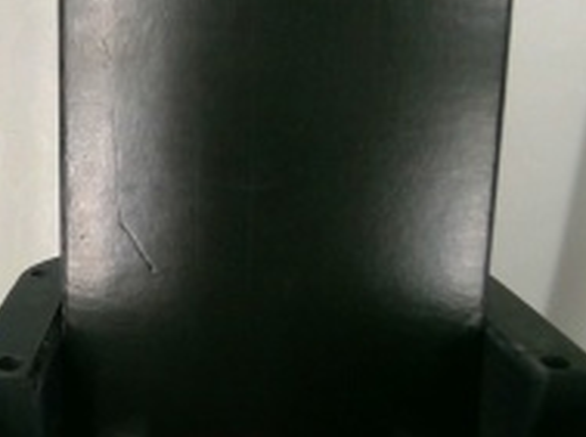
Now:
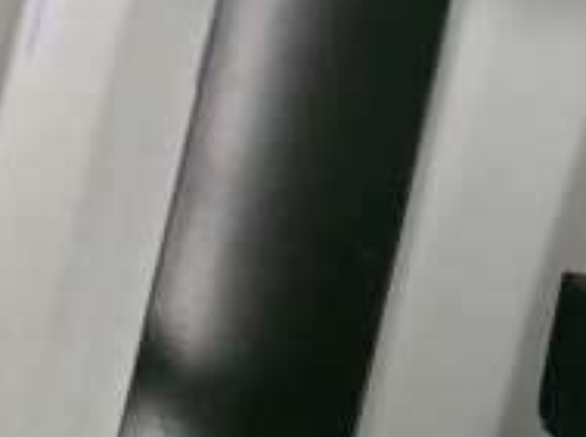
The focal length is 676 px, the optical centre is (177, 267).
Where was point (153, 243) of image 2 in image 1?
hidden
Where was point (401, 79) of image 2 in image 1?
out of view
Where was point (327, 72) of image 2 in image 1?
out of view
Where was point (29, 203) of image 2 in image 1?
[37, 7]
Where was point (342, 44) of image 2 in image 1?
out of view
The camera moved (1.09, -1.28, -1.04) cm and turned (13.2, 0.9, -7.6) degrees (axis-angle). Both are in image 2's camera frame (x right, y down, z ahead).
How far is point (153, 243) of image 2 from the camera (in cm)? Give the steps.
Match in image 1: hidden, so can't triangulate
Depth by eye ~ 20.2 cm
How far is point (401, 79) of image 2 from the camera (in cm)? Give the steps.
Match in image 1: out of view, so can't triangulate
Depth by eye ~ 13.9 cm
